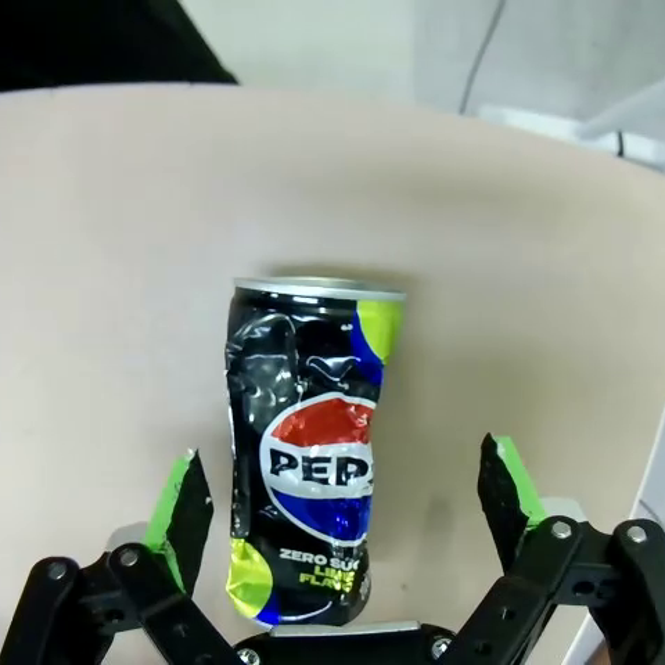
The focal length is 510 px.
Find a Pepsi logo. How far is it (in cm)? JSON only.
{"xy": [315, 450], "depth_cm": 13.7}
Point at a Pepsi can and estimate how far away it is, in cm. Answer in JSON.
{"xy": [309, 347], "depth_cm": 13.2}
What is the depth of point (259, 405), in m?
0.14
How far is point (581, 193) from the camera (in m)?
0.17
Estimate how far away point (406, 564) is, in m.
0.19
